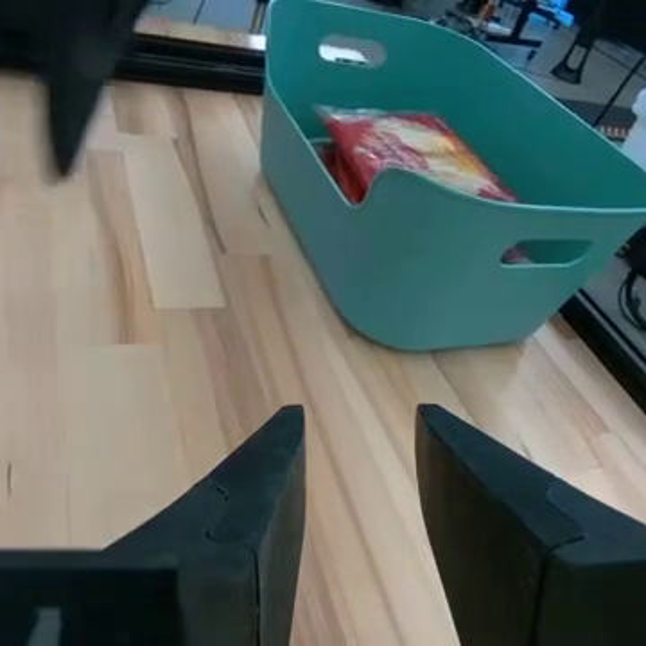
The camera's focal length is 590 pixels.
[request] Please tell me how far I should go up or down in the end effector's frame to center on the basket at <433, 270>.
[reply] 2.3 cm down
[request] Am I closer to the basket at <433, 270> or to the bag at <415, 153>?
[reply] the basket
